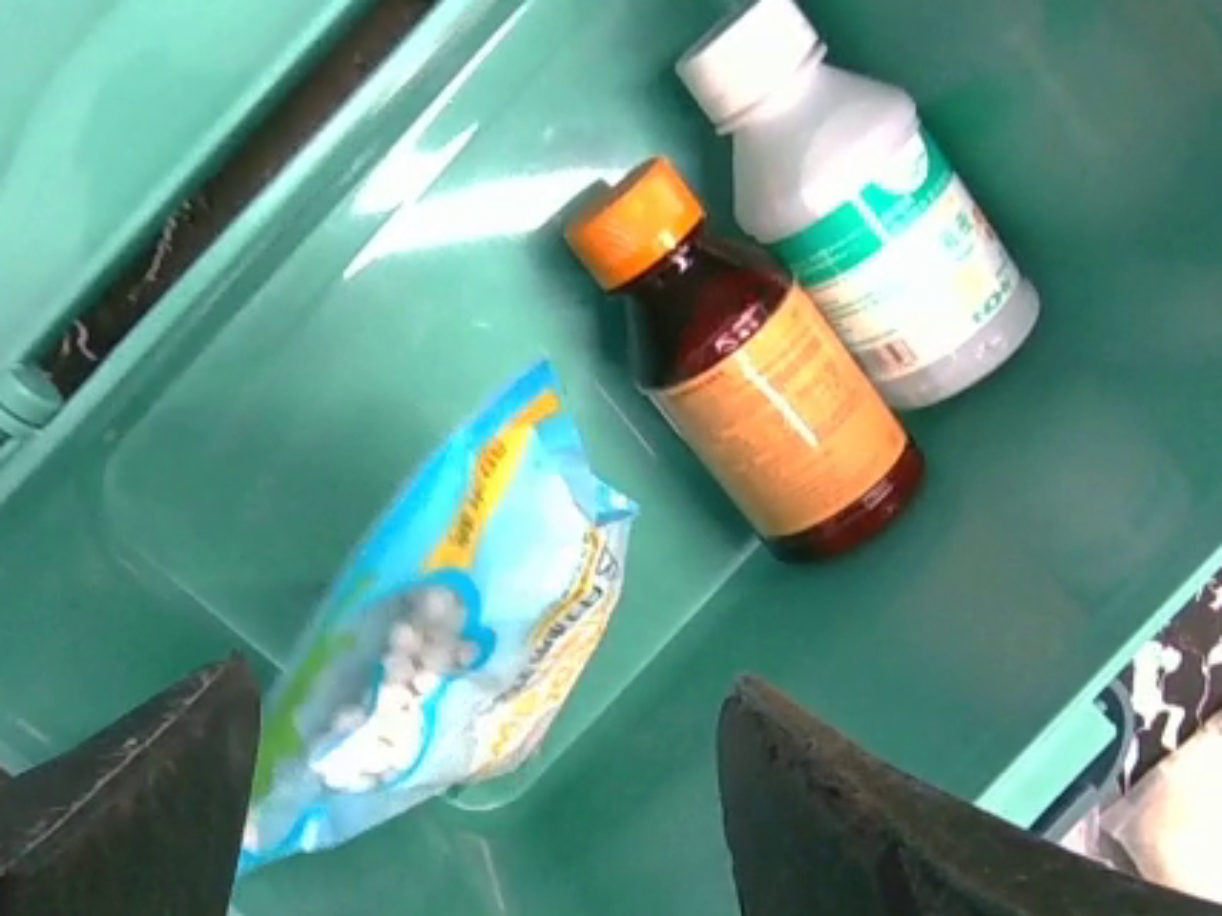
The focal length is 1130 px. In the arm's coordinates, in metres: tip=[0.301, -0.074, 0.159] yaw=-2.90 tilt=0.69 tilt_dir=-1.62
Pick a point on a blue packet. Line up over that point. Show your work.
Blue packet: at (442, 656)
Where the gripper would land: (435, 623)
Offset right in the picture ≈ 0.001 m
Offset up in the picture ≈ -0.006 m
Picture right, in the arm's axes = (cos(yaw), sin(yaw)) = (cos(-2.90), sin(-2.90)) = (-0.971, -0.239)
Picture up, in the arm's axes = (-sin(yaw), cos(yaw)) = (0.239, -0.971)
Move = offset right × picture right + offset up × picture up = 0.001 × (-0.971, -0.239) + (-0.006) × (0.239, -0.971) = (-0.002, 0.006) m
Target = tip + move = (0.301, -0.074) + (-0.002, 0.006) = (0.299, -0.068) m
Distance to move = √((-0.002)² + 0.006²) = 0.006 m
Lined up before the move (within 0.02 m)? 0.006 < 0.02, so yes
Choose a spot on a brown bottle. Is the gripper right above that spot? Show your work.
Brown bottle: at (748, 370)
Where the gripper would land: (435, 623)
Offset right in the picture ≈ 0.080 m
Offset up in the picture ≈ 0.037 m
Picture right, in the arm's axes = (cos(yaw), sin(yaw)) = (cos(-2.90), sin(-2.90)) = (-0.971, -0.239)
Picture up, in the arm's axes = (-sin(yaw), cos(yaw)) = (0.239, -0.971)
Move = offset right × picture right + offset up × picture up = 0.080 × (-0.971, -0.239) + 0.037 × (0.239, -0.971) = (-0.069, -0.055) m
Target = tip + move = (0.301, -0.074) + (-0.069, -0.055) = (0.232, -0.129) m
Distance to move = √((-0.069)² + (-0.055)²) = 0.088 m
Lined up (within 0.02 m)? 0.088 ≥ 0.02, so no
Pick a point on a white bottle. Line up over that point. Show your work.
White bottle: at (848, 187)
Where the gripper would land: (435, 623)
Offset right in the picture ≈ 0.102 m
Offset up in the picture ≈ 0.077 m
Picture right, in the arm's axes = (cos(yaw), sin(yaw)) = (cos(-2.90), sin(-2.90)) = (-0.971, -0.239)
Picture up, in the arm's axes = (-sin(yaw), cos(yaw)) = (0.239, -0.971)
Move = offset right × picture right + offset up × picture up = 0.102 × (-0.971, -0.239) + 0.077 × (0.239, -0.971) = (-0.081, -0.099) m
Target = tip + move = (0.301, -0.074) + (-0.081, -0.099) = (0.220, -0.173) m
Distance to move = √((-0.081)² + (-0.099)²) = 0.128 m
Lined up before the move (within 0.02 m)? 0.128 ≥ 0.02, so no
